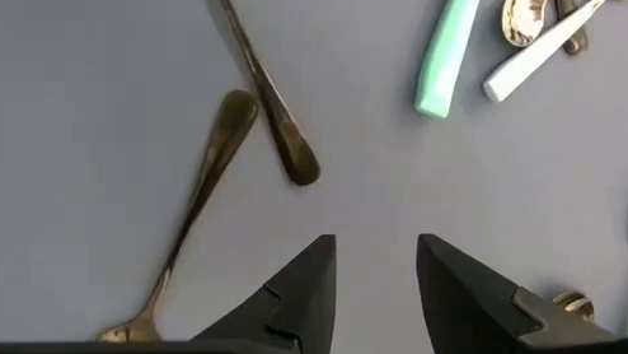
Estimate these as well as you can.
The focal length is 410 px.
> Looking at this photo, what's the depth of the point at 324,250?
roughly 3.8 inches
> What distance separates the point at 158,61 from the camera?
roughly 7.6 inches
> If I'm looking through this camera, how far away is the point at 305,298?
roughly 2.8 inches
> I need the actual distance from the point at 516,334 to the point at 80,161, not the on-screen one.
roughly 7.4 inches
> How far is the point at 158,61 located from the point at 487,125?
roughly 7.1 inches
> Camera-to-point at 80,161 range?
roughly 7.4 inches
> Camera distance of the point at 516,334?
roughly 2.3 inches
> please estimate depth for the point at 473,157
roughly 9.4 inches
